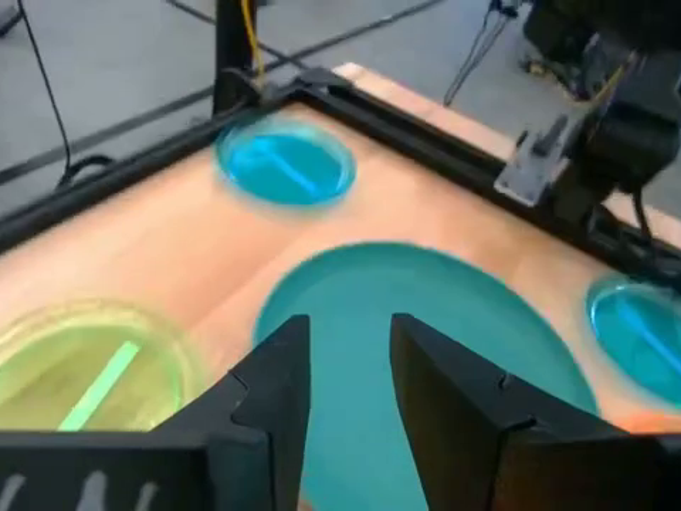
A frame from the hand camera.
- tool tip to the lime plate located at [60, 376], in tool frame
Give it in centimeters. No need to be exact. Return JSON. Positive means right and down and forward.
- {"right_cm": -17, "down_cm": 12, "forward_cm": 16}
